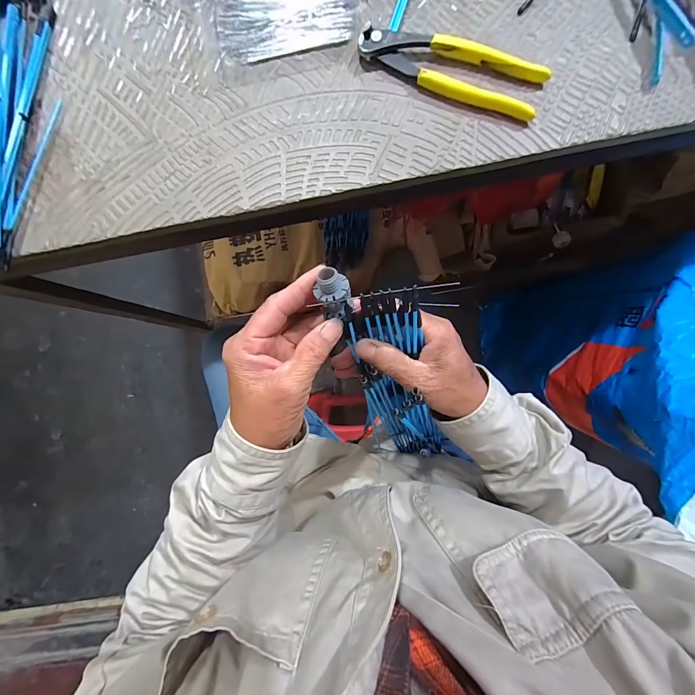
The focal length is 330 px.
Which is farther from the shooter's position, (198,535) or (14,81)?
(14,81)

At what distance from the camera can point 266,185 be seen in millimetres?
302

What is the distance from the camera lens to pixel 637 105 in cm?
28.2

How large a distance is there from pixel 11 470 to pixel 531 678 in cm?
150.8

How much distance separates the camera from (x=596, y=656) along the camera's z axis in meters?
0.150

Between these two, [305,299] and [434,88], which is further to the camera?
[434,88]

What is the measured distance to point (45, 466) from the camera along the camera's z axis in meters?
1.066

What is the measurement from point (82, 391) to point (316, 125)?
3.609 ft

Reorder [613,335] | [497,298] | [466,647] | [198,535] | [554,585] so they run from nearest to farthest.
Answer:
1. [466,647]
2. [554,585]
3. [198,535]
4. [613,335]
5. [497,298]

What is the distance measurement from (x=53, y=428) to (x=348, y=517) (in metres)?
1.229

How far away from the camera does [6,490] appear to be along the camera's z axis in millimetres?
1057

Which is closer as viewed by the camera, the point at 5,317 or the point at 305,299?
the point at 305,299

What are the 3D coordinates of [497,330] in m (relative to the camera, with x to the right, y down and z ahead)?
(0.439, -0.049, 0.961)

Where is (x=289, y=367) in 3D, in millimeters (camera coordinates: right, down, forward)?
(-39, 13, 218)

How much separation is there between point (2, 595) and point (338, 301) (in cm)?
157.7

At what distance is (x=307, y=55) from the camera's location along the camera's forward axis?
1.005ft

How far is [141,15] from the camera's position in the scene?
320 mm

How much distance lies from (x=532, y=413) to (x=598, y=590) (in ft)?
0.485

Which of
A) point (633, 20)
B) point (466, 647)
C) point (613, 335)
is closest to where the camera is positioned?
point (466, 647)

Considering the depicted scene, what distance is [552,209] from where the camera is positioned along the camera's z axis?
81.9 cm

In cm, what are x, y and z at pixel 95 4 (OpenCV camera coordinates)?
(-24.9, -33.8, 32.3)

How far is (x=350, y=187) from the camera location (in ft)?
0.976

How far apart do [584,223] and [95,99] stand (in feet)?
3.110
